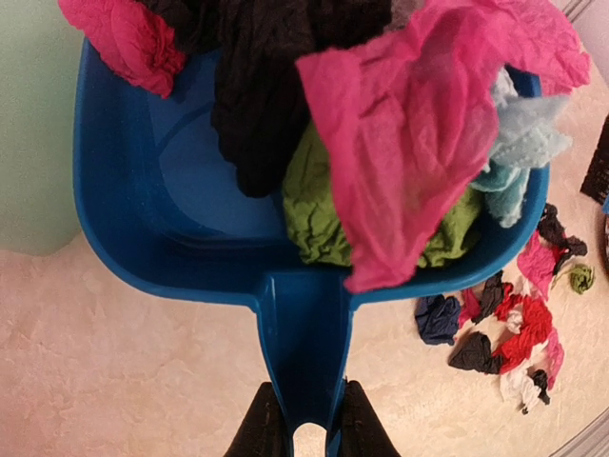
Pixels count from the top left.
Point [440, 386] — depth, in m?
~0.288 m
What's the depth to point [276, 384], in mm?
~77 mm
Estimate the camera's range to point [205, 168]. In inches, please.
~3.8 in
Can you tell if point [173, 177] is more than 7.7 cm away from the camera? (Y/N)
Y
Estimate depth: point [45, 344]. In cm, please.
~25.5 cm
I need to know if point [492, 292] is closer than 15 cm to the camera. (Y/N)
N
